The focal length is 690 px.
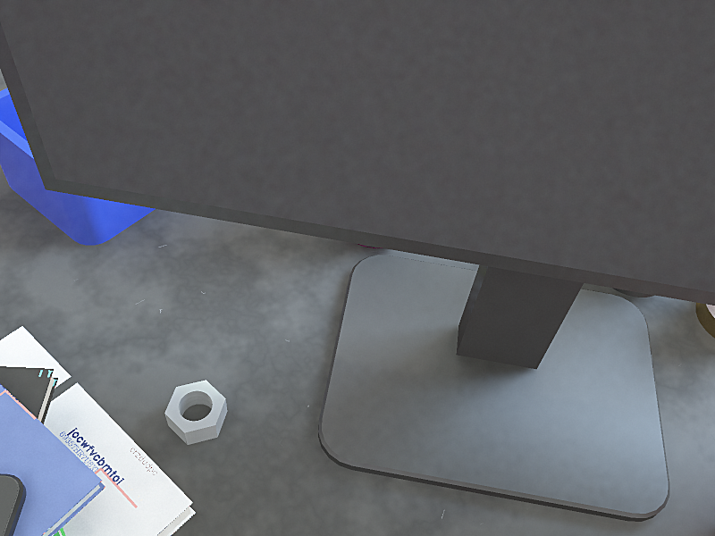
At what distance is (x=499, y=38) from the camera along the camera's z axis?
0.906ft

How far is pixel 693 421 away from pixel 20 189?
1.696 ft

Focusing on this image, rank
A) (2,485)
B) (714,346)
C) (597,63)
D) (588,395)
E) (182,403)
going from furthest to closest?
(714,346)
(588,395)
(182,403)
(2,485)
(597,63)

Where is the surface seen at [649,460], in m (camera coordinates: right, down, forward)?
(0.182, 0.120, 0.432)

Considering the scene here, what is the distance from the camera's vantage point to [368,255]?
53.2 cm

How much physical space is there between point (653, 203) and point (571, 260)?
0.178 ft

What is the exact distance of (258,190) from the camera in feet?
1.194

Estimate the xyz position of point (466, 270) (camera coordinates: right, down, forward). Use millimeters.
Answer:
(81, 2, 518)

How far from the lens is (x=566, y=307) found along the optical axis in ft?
1.356

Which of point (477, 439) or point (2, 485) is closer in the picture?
point (2, 485)

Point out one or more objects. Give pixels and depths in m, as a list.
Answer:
- monitor (428, 166): 0.333 m
- nut (190, 398): 0.434 m

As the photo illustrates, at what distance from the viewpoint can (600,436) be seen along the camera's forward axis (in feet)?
1.444

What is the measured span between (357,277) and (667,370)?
9.03 inches

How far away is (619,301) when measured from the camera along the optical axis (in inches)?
20.13

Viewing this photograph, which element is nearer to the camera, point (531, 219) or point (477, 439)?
point (531, 219)

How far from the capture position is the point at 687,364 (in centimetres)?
49.3

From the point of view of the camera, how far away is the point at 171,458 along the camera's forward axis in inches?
16.47

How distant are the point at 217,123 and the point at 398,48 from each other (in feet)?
0.323
